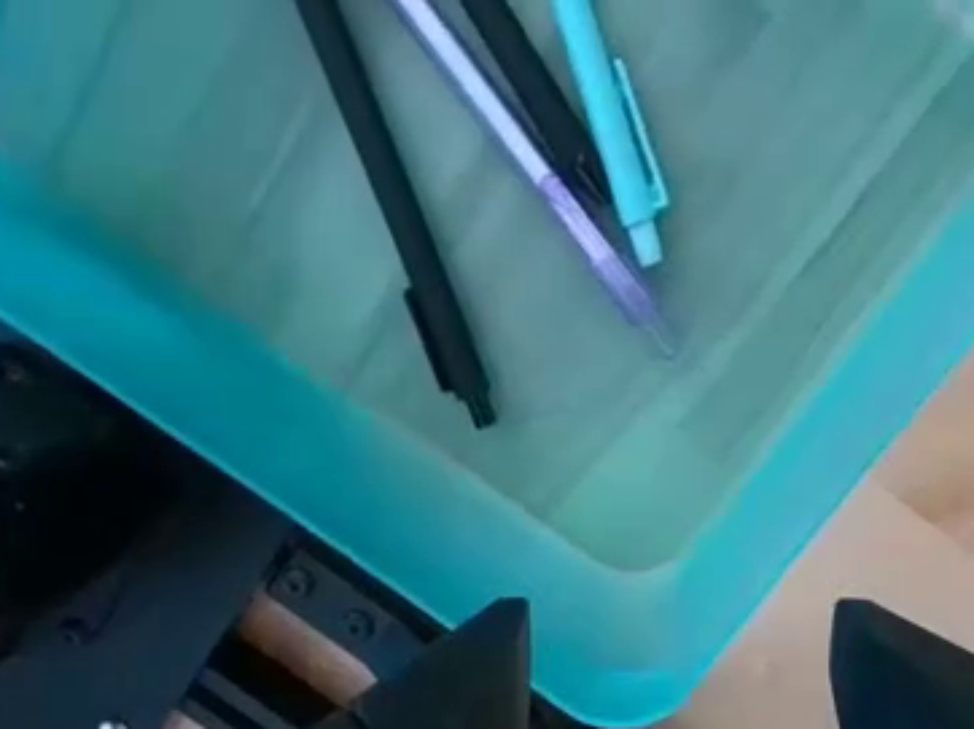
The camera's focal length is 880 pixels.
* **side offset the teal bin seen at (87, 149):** 158 mm left.
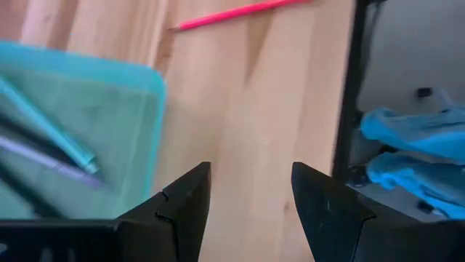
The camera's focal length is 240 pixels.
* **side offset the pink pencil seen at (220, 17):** 26 mm left.
